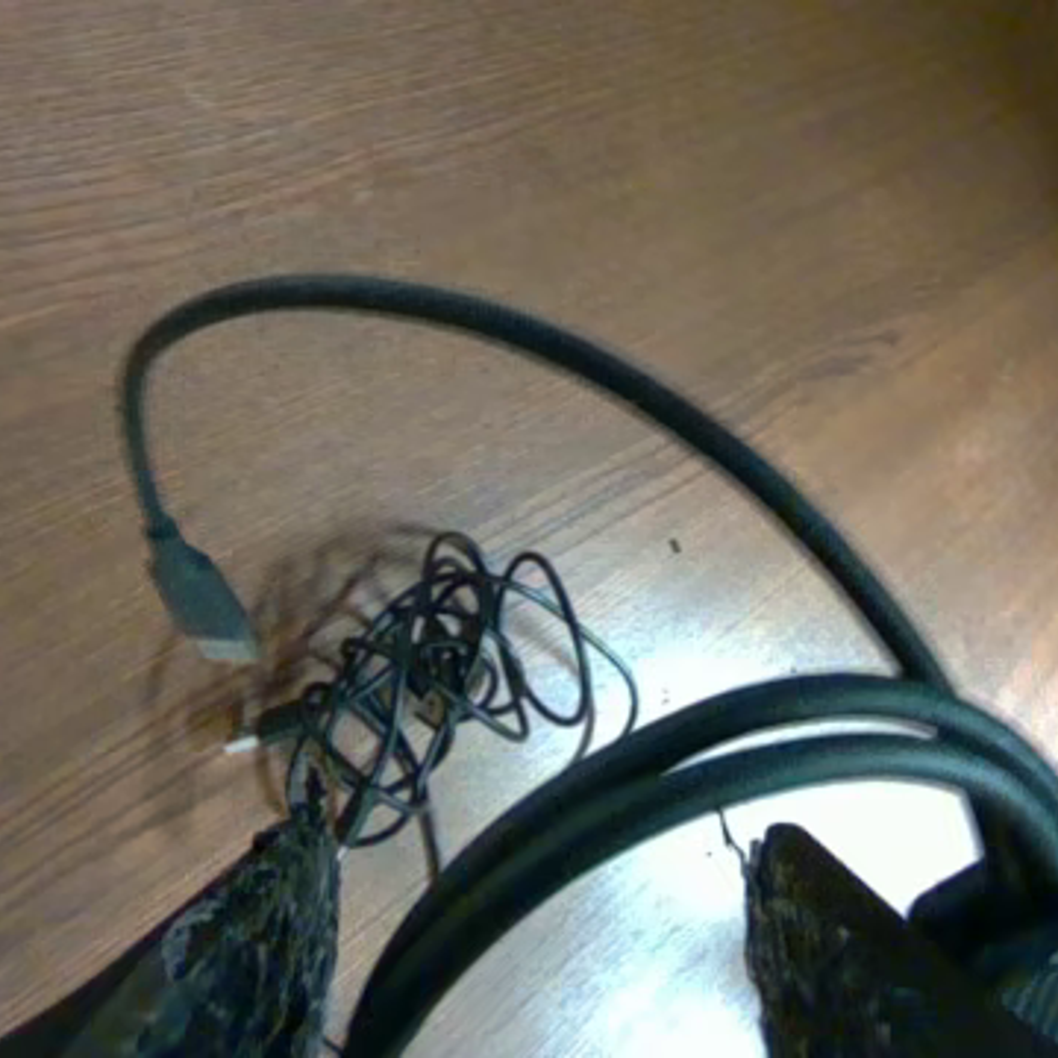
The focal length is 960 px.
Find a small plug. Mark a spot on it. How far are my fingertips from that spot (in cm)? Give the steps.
Where the fingertips would meet: at (554, 868), depth ≈ 9.5 cm
Small plug: at (204, 606), depth ≈ 31.8 cm
Forward = object depth - fingertip depth = 31.8 - 9.5 = 22.3 cm
Right of the fingertips ≈ -11.9 cm
Down from the fingertips ≈ -0.8 cm
Total distance = √(forward² + right² + down²) = √(22.3² + (-11.9)² + (-0.8)²) = 25.3 cm
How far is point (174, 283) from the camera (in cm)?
32.8
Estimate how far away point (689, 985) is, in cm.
41.7
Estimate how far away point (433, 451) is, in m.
0.38
